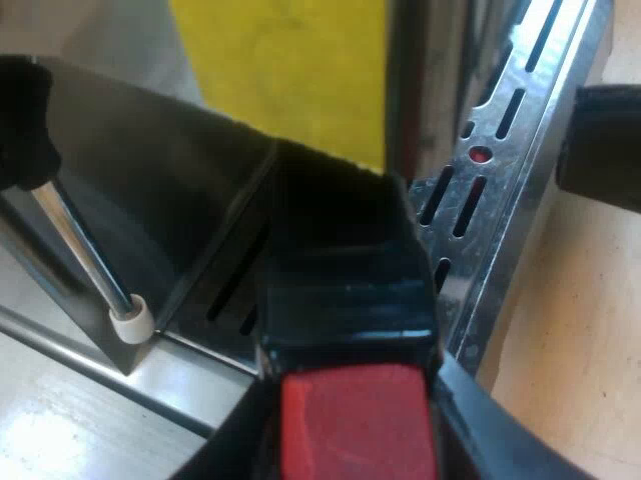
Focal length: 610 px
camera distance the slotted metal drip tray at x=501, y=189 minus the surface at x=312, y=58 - 21.5cm
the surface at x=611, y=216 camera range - 33.4cm
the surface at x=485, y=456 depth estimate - 7.8cm
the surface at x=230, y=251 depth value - 26.4cm
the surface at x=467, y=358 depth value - 23.9cm
